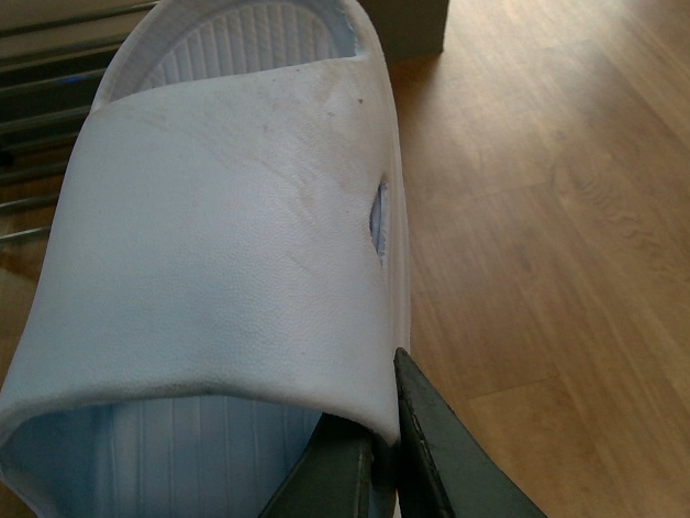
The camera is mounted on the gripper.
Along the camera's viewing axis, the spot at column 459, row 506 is 0.057 meters out.
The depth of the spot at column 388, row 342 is 0.082 meters.
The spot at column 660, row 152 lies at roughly 0.638 meters from the camera.
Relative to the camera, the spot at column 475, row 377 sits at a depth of 0.482 meters.
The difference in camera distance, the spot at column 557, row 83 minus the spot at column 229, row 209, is 0.645 meters.
